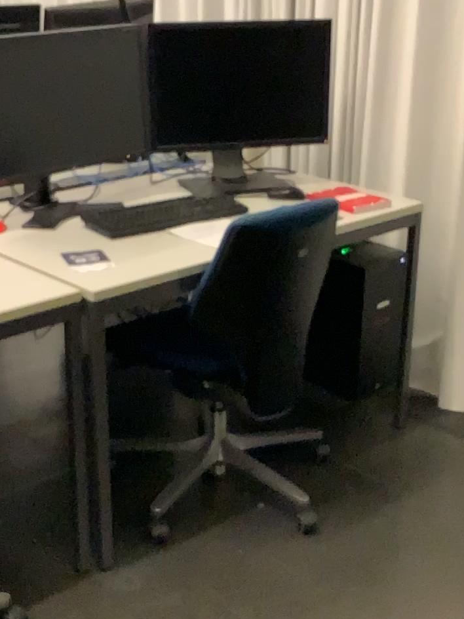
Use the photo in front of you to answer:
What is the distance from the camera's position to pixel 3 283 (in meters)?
2.33

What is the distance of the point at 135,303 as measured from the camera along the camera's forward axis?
8.37 ft

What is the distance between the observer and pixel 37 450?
10.4 feet

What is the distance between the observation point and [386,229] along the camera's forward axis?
3.02 meters

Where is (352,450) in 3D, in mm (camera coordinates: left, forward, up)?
(-362, 3171, -424)

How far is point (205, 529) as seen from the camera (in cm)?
277

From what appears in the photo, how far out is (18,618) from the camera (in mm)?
2377

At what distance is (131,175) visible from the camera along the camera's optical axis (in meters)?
3.20

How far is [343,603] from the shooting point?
8.09ft

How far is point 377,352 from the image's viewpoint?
3.19 meters
